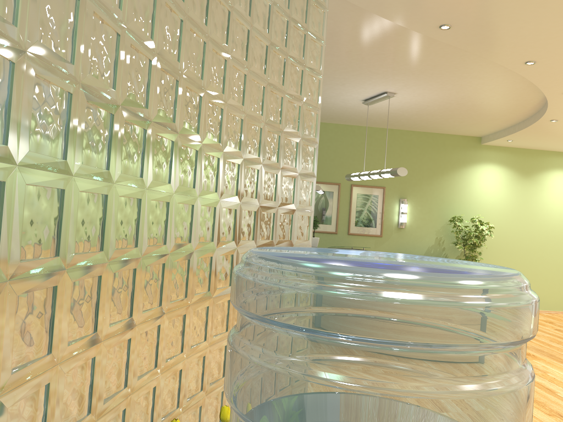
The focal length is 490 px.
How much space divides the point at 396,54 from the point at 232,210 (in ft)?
13.6

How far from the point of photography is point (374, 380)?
1.22 feet

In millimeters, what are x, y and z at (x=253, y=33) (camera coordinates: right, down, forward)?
(-126, -803, 2209)

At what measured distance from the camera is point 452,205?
9.85 m

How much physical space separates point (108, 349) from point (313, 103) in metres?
1.93

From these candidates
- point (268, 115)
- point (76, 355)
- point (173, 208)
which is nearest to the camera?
point (76, 355)

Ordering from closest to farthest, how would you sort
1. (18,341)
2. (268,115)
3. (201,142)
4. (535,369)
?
(18,341), (201,142), (268,115), (535,369)

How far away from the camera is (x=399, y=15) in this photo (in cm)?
416

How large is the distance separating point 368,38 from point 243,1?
334 cm

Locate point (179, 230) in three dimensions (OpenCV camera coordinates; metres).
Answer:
(-0.35, 0.07, 1.69)

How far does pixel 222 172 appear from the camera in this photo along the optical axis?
6.60 ft

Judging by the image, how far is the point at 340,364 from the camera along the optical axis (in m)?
0.38

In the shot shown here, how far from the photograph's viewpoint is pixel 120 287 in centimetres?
132

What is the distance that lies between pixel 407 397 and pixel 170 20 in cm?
144

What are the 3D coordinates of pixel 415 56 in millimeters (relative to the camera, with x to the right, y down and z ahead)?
(1528, -1761, 5566)

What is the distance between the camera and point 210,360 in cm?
201

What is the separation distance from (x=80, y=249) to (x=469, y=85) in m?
6.41

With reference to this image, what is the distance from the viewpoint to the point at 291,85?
8.53ft

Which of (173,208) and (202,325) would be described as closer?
(173,208)

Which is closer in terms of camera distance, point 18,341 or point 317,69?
point 18,341

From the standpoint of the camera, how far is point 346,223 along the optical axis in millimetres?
9599

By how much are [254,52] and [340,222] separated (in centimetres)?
753
